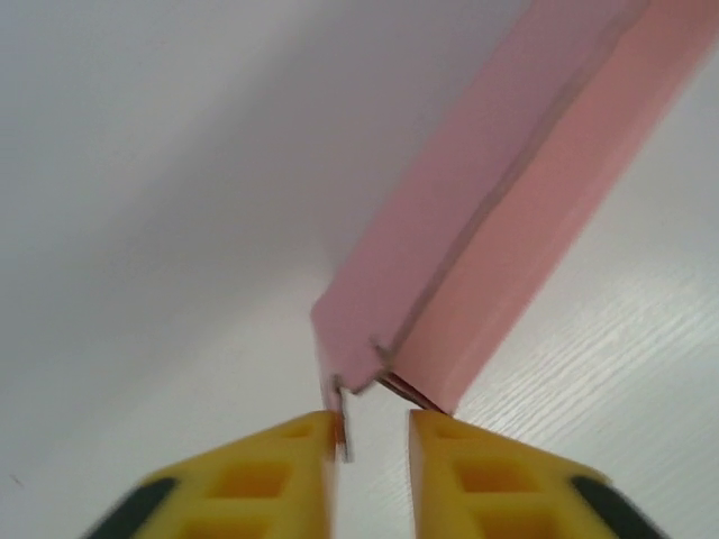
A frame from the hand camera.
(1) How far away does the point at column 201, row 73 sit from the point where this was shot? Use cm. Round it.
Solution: Roughly 21 cm.
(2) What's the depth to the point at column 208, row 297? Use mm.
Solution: The camera is 210 mm from the point at column 208, row 297.
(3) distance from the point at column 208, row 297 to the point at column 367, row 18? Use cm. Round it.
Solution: ~15 cm
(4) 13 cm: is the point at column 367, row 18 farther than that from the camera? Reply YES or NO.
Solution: YES
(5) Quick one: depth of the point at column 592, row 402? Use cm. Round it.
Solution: 21 cm.
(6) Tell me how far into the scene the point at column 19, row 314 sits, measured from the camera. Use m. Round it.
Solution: It's about 0.21 m away.
